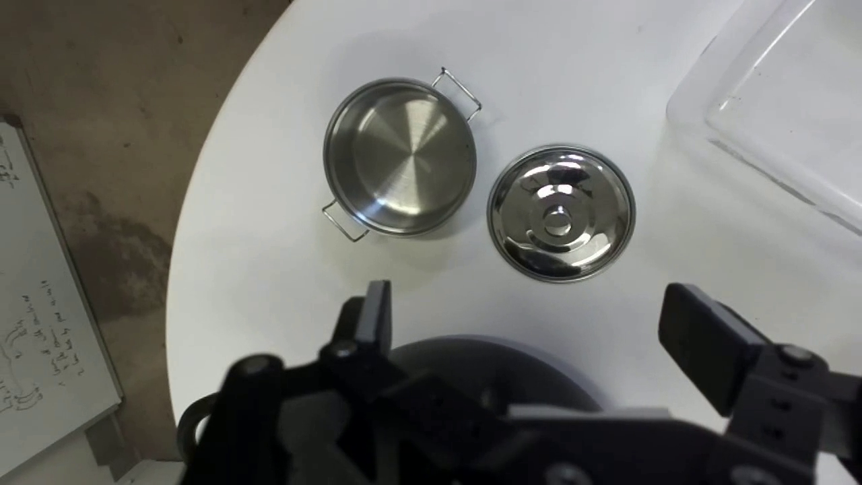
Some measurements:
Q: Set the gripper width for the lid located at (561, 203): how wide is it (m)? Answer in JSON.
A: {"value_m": 0.095}
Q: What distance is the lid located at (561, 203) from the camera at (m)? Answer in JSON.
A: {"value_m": 0.325}
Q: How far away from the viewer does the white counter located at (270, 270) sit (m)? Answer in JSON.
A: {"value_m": 0.408}
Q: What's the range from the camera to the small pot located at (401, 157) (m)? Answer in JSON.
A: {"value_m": 0.346}
